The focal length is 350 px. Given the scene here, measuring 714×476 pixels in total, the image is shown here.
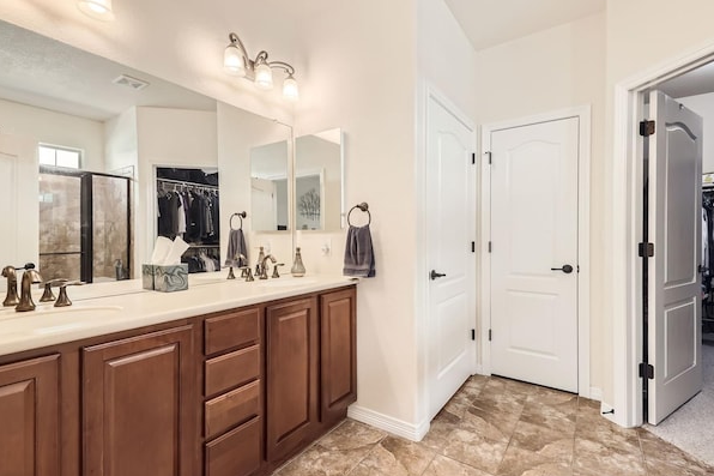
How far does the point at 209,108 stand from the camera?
207 cm

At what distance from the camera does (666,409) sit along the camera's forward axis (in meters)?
2.22

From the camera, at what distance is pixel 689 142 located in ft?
7.76

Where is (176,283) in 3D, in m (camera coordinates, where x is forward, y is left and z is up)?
(1.78, 0.92, -0.23)

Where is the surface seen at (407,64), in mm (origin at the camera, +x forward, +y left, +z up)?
(2061, -305, 1035)

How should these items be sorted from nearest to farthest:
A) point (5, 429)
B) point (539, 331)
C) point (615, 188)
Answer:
point (5, 429) → point (615, 188) → point (539, 331)

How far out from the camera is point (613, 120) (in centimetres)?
220

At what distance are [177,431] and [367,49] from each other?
2267 mm

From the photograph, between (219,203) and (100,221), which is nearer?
(100,221)

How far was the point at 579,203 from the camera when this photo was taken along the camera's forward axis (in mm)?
2590

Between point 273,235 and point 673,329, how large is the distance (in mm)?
2769

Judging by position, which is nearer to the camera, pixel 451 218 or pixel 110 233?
pixel 110 233

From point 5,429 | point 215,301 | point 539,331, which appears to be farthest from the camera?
point 539,331

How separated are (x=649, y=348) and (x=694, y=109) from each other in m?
3.35

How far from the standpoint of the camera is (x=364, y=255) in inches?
84.7

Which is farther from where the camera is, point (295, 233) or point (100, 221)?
point (295, 233)

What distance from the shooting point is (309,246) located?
101 inches

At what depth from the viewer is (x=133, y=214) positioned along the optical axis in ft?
5.82

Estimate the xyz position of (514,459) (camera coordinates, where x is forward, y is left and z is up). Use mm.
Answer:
(1863, -847, -1191)

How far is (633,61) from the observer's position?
2.07 m

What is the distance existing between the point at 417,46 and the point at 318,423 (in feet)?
7.51

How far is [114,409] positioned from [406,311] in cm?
146

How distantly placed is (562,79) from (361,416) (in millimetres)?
2871
